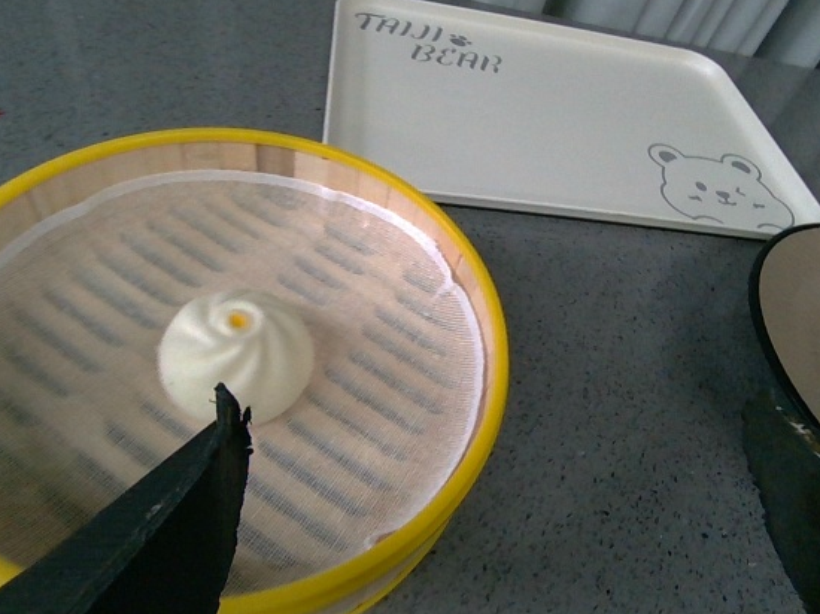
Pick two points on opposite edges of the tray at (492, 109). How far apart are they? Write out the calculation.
Actual size ~ 39.6 cm
Edges: (330, 83), (791, 165)
Size in the image = sqrt((791 - 330)**2 + (165 - 83)**2) = 468 px
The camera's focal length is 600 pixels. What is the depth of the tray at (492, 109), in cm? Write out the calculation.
Depth = focal length * actual size / size in the image = 600 * 39.6 / 468 = 50.8 cm
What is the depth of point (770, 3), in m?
0.606
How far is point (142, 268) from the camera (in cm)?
26.6
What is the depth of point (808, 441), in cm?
8.7
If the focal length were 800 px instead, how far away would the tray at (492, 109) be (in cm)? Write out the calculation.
Depth = focal length * actual size / size in the image = 800 * 39.6 / 468 = 67.7 cm
